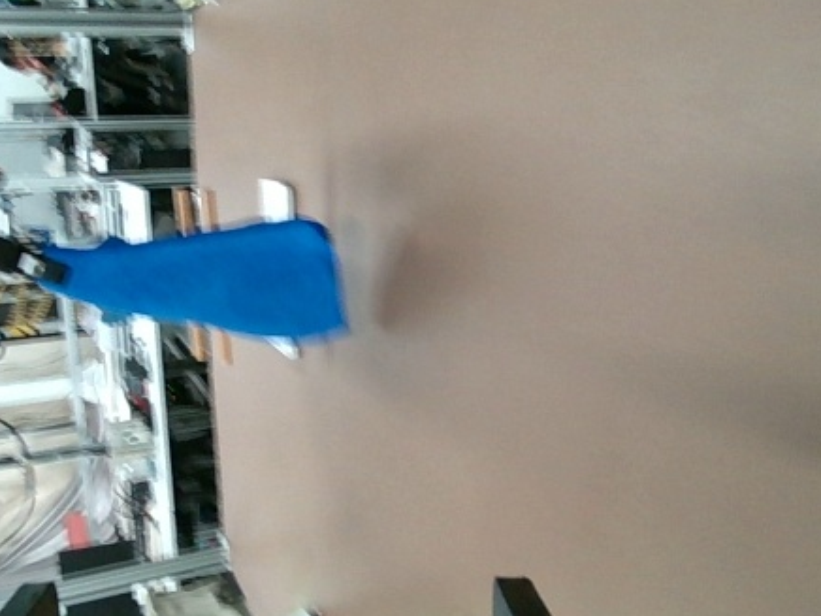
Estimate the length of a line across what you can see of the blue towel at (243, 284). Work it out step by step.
Actual size ≈ 26.1 cm
Edges: (79, 300), (338, 276)
Size in pixels = sqrt((338 - 79)^2 + (300 - 276)^2) = 260 px
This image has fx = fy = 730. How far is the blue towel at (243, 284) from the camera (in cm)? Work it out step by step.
Distance = focal length * actual size / size in pixels = 730 * 26.1 / 260 = 73.3 cm
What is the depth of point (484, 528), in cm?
61.4
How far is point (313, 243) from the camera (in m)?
0.760
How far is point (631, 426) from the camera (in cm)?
44.7
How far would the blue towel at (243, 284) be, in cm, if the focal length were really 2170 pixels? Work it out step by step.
Distance = focal length * actual size / size in pixels = 2170 * 26.1 / 260 = 217.8 cm
